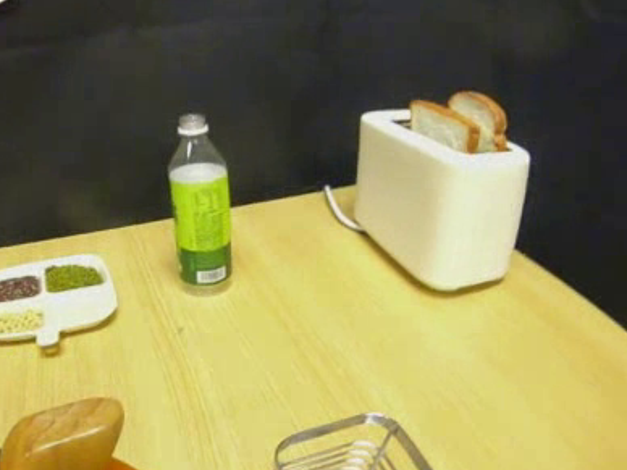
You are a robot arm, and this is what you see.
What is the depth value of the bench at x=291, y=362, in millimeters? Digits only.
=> 469
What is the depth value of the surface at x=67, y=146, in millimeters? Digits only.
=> 676
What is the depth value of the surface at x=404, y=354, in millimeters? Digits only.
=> 482
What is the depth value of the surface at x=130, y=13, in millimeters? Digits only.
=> 636
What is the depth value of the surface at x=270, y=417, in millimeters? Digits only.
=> 401
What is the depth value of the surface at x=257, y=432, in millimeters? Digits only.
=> 384
